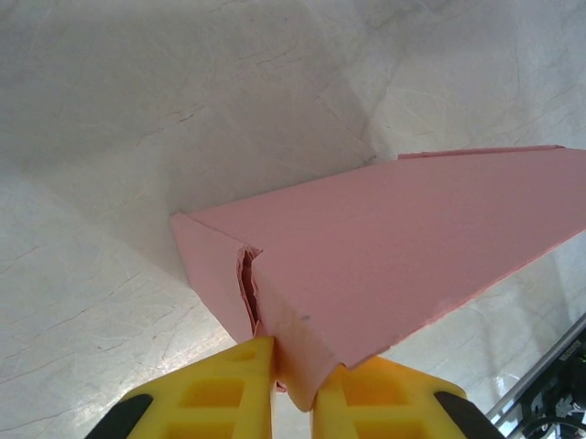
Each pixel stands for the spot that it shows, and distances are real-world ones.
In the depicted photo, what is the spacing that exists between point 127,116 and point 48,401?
13.3 centimetres

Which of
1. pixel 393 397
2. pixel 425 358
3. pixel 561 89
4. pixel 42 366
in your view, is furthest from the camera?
pixel 561 89

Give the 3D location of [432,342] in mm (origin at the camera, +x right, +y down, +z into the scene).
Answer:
(119, 100, 294)

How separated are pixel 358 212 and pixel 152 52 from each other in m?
0.12

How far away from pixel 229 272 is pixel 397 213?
60 mm

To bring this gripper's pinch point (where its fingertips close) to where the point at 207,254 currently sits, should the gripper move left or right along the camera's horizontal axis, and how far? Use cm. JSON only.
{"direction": "left", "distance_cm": 3.1}

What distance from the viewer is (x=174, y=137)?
17.5cm

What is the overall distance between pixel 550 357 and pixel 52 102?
0.52 m

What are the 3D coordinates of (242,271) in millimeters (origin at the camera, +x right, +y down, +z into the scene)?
(-13, 15, 103)

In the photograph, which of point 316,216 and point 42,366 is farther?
point 42,366

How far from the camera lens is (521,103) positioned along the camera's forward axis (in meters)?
0.32

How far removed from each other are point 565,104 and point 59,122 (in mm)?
441

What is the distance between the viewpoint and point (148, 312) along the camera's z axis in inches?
6.99

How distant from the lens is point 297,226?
0.12m

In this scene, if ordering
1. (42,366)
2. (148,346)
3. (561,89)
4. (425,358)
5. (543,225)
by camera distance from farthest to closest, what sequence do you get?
(561,89) > (425,358) > (148,346) > (42,366) > (543,225)

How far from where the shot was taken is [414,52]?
0.25 m

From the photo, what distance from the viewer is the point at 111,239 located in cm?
16.5

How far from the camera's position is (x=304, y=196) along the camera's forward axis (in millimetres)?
169

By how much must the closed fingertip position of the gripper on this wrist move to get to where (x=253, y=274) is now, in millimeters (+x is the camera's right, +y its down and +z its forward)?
(-10, -20, 5)

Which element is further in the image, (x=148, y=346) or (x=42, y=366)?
(x=148, y=346)

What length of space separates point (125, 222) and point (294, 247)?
9.9cm

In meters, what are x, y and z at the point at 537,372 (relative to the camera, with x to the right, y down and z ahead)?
(0.276, 0.168, 0.392)

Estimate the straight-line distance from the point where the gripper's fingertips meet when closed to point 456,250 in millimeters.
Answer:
51

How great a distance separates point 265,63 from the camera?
0.637ft

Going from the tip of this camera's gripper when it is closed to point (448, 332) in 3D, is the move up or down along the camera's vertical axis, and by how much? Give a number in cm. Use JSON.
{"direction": "down", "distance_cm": 6.0}

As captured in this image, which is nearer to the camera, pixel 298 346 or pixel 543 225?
pixel 298 346

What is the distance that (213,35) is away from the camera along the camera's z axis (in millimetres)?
179
